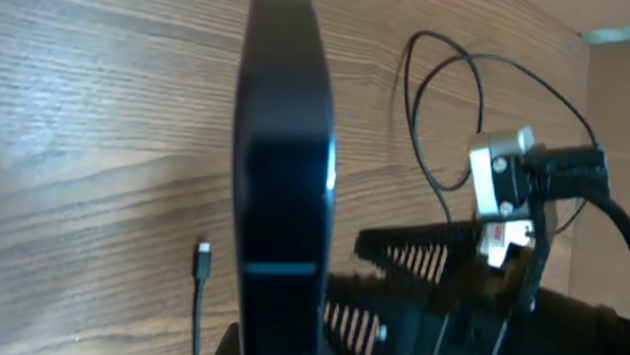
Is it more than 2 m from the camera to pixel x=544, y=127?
No
